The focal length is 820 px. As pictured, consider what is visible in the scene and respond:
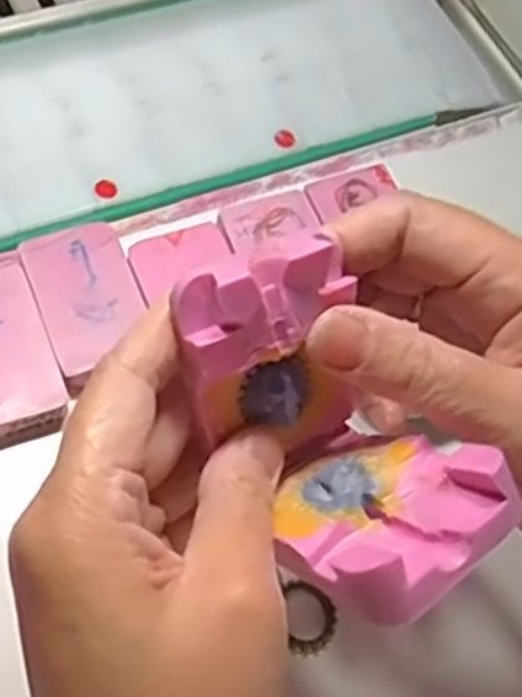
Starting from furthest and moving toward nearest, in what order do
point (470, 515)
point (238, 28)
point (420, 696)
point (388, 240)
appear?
1. point (238, 28)
2. point (420, 696)
3. point (388, 240)
4. point (470, 515)

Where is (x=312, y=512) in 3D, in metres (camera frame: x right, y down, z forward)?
(0.012, 0.041, 0.208)

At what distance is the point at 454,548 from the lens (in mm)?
188

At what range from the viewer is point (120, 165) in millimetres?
394

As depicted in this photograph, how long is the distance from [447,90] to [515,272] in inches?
10.38

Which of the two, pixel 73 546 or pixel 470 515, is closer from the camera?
pixel 73 546

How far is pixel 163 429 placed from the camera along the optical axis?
21.4 cm

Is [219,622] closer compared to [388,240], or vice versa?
[219,622]

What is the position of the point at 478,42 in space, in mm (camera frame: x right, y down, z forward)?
(130, -185, 520)

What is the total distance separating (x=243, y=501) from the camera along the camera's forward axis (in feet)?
0.673

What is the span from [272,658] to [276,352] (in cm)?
7.3

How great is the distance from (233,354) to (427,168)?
16.96 inches

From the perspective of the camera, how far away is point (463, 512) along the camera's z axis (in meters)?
0.194

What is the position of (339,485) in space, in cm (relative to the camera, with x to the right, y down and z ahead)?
(2.1, 3.7, 22.6)

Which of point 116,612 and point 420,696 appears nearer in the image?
point 116,612

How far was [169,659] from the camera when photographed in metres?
0.170

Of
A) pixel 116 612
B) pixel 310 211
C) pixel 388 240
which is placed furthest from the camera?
pixel 310 211

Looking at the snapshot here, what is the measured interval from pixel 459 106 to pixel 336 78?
6.6 cm

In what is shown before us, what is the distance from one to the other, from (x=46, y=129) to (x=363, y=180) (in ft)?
0.511

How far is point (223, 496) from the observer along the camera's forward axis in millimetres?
206

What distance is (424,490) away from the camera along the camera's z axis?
0.207 metres

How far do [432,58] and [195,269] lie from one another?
20.2 centimetres

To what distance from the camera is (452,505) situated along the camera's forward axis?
7.77 inches
